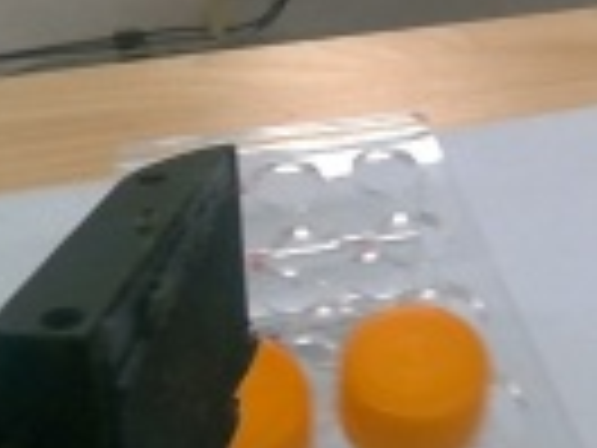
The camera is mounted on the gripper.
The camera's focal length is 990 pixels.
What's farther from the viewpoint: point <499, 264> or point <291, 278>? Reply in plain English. Between point <499, 264> and point <291, 278>, the greater distance from the camera belongs to point <499, 264>.
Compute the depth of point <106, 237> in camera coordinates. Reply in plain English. In camera coordinates, point <106, 237> has a depth of 85 mm.
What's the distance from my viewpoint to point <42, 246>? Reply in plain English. From the viewpoint of this photo, point <42, 246> is 325 mm away.
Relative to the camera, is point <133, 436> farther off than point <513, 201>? No.
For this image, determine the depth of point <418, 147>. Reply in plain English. Point <418, 147> has a depth from the camera of 246 mm.
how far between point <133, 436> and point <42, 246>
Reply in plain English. Measured in 3D, the distance from point <133, 436> to point <42, 246> is 260 mm.
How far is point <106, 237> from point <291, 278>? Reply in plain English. Measured point to point, point <106, 237> and point <291, 278> are 132 mm apart.
